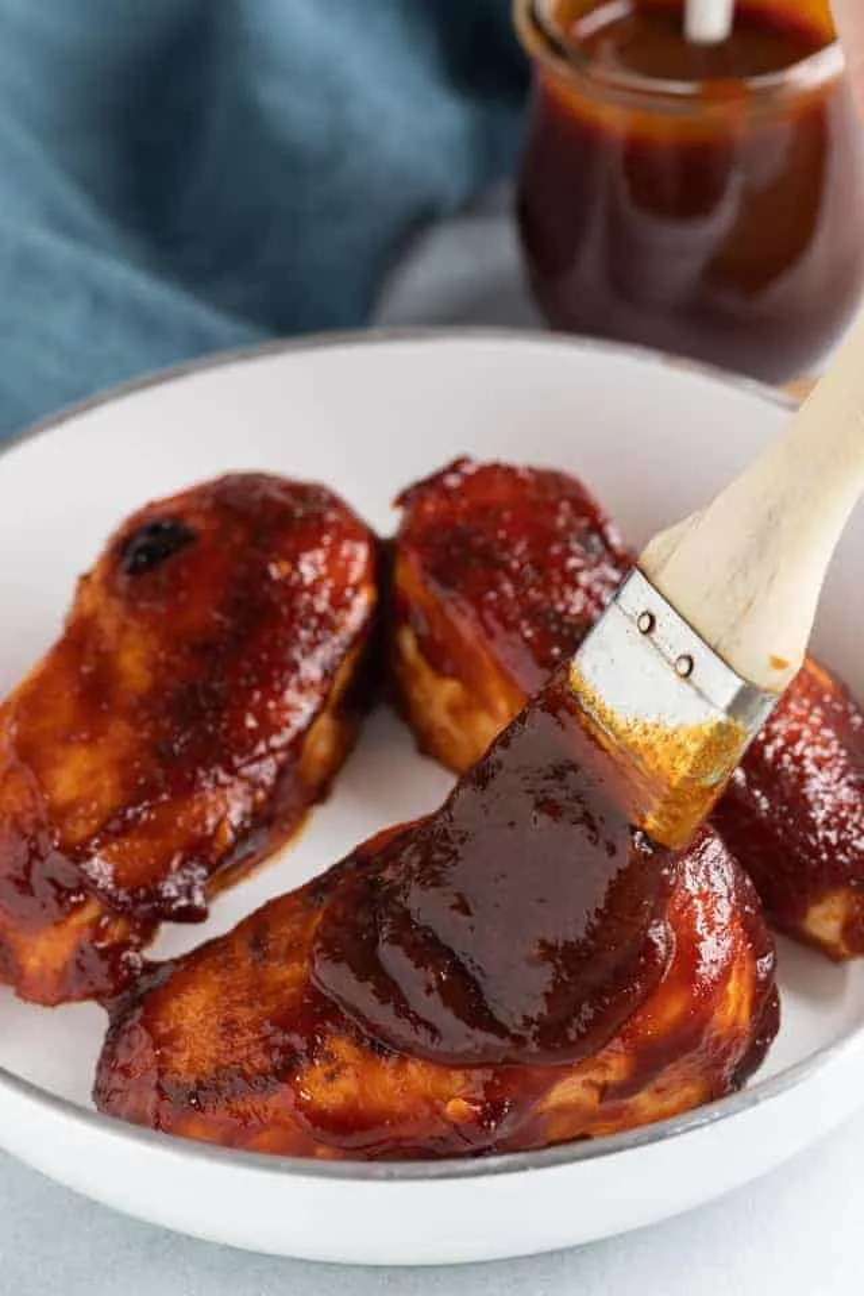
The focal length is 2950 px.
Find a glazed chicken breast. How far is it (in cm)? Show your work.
Pixel: (462, 984)
Endpoints: (100, 1076), (759, 909)
Apparent size = sqrt((759 - 100)^2 + (1076 - 909)^2) = 680 px
Real size: about 14.1 cm
Distance = focal length * real size / apparent size = 2950 * 14.1 / 680 = 61.2 cm
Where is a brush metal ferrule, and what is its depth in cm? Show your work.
Pixel: (662, 712)
Endpoints: (627, 577), (691, 836)
Apparent size = sqrt((691 - 627)^2 + (836 - 577)^2) = 267 px
Real size: about 5.2 cm
Distance = focal length * real size / apparent size = 2950 * 5.2 / 267 = 57.5 cm
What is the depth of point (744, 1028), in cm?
62.5
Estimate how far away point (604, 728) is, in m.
0.58
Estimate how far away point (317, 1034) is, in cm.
61.7
